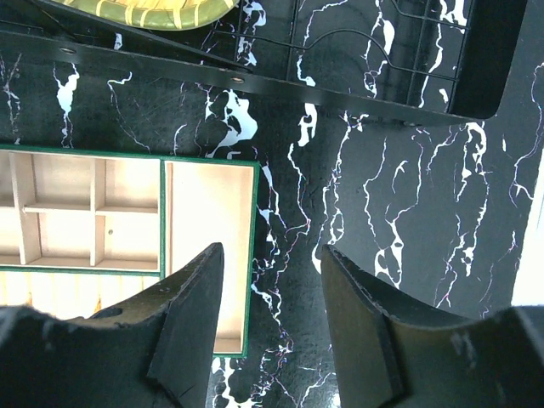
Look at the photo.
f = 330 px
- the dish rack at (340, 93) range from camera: 18.7 centimeters
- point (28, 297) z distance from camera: 24.4 centimeters
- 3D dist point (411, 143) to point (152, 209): 21.2 centimeters
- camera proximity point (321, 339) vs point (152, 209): Point (152, 209)
